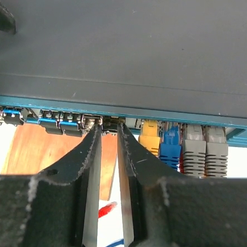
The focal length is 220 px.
Operator: Which of the seated yellow plug at (150, 136) or pixel (34, 129) is the shorter distance from the camera? Tell me briefly.
Robot: Should be the seated yellow plug at (150, 136).
Operator: Please report the distance between the lens and pixel (242, 56). Tell me briefly.
Robot: That's 0.16 metres.
Operator: How far is pixel (183, 62) from the seated yellow plug at (150, 136)? Tell me briefly.
Robot: Around 0.06 metres.
Operator: camera to pixel (216, 124) distance pls
Tell me briefly.
Robot: Roughly 0.14 metres from the viewpoint.
Operator: How far back from the lens is pixel (93, 47)? Tell me briefly.
Robot: Close to 0.16 metres.
Operator: Estimate depth: pixel (223, 101). Tell me briefly.
Robot: Maybe 0.14 metres.
